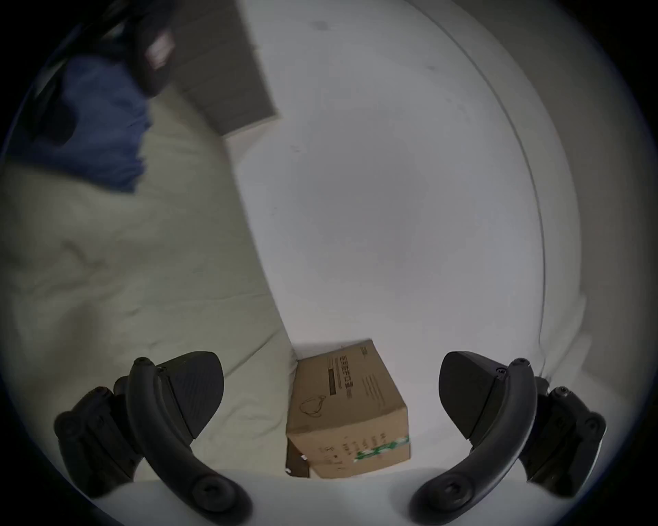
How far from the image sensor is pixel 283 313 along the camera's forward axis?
3.650 feet

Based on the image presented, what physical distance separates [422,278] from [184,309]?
1203mm

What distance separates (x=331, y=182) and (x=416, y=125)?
29.87 inches

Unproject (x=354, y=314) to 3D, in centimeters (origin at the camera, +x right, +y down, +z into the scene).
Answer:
(15.1, 30.9, 113.8)

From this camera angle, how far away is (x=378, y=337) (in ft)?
3.816

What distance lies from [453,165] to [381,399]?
4.824ft

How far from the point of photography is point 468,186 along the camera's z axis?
1.089 meters

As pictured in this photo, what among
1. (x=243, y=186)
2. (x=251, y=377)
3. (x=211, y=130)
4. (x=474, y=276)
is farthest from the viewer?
(x=474, y=276)

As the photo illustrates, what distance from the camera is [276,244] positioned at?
1.070 m

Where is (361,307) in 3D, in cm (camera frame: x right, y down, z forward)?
(19.2, 26.2, 113.5)

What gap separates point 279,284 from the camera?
43.07 inches

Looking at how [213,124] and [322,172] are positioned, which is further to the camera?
[322,172]

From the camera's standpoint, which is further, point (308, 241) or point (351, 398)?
point (308, 241)

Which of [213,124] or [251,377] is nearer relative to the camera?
[251,377]

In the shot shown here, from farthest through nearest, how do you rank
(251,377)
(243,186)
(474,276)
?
(474,276)
(243,186)
(251,377)

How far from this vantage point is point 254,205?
40.84 inches

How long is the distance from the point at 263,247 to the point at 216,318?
26.45 inches

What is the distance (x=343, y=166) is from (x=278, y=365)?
43.12 inches

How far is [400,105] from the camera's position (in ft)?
3.295

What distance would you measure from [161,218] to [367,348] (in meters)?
1.195

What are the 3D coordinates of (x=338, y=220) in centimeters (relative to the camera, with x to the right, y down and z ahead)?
(5.3, -24.4, 107.4)

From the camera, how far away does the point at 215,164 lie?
24.27 inches

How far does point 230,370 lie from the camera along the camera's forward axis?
1.392 ft
